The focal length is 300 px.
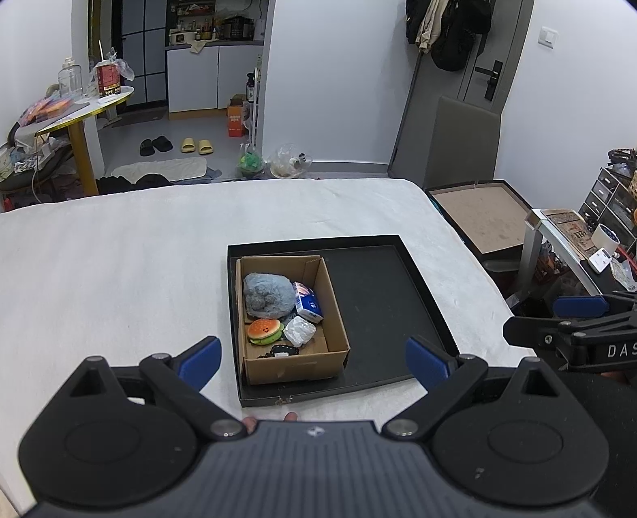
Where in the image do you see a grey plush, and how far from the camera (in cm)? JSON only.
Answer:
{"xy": [268, 292], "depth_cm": 49.5}

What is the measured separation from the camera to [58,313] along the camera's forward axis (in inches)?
18.47

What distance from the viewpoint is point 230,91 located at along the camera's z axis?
2451 mm

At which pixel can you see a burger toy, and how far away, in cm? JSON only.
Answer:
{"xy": [264, 330], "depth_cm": 48.9}

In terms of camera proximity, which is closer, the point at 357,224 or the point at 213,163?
the point at 357,224

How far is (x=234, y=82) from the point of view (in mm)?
2390

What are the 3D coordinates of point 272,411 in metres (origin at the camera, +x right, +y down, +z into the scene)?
(-0.073, 0.241, 0.434)

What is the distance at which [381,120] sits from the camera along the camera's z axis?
1825 millimetres

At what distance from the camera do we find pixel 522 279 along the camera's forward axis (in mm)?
810

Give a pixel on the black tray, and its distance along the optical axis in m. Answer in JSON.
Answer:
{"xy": [383, 305], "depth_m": 0.617}

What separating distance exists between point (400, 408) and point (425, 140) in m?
1.616

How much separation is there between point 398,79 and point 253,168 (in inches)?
42.20

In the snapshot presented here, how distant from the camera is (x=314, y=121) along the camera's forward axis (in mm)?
1730

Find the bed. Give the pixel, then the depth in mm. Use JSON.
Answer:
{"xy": [115, 261], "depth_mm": 607}

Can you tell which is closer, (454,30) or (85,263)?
(85,263)

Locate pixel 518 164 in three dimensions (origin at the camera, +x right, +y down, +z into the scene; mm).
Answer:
(848, -404, 1039)

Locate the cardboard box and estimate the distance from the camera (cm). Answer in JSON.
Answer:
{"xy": [336, 317], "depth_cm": 47.3}

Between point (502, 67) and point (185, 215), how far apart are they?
142.3cm

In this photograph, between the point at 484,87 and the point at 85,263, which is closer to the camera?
the point at 85,263

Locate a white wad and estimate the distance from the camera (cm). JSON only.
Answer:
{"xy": [300, 330], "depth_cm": 48.6}

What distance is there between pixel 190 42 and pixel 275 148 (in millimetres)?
1535

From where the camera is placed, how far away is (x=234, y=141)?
2.161 meters

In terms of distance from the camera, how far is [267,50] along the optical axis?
1387 mm
